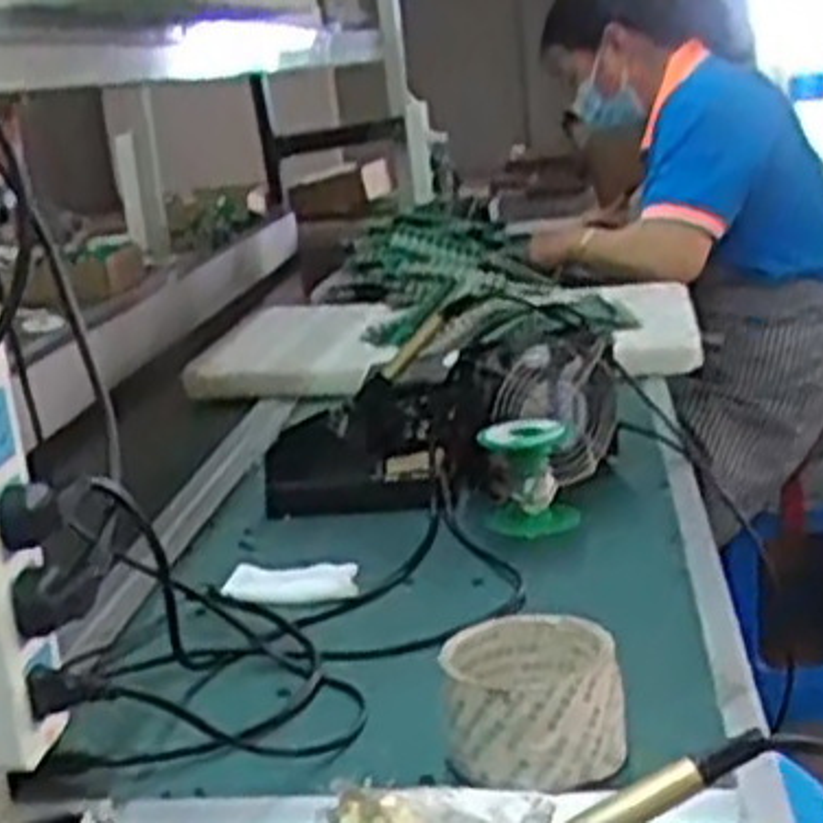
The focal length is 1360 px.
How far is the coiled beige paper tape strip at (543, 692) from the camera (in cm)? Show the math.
Endpoints: (443, 705), (626, 705)
Real size ≈ 8.9 cm
Size in pixels = 626 − 443 = 183 px
Depth = focal length × real size ÷ size in pixels = 1360 × 8.9 ÷ 183 = 66.1 cm
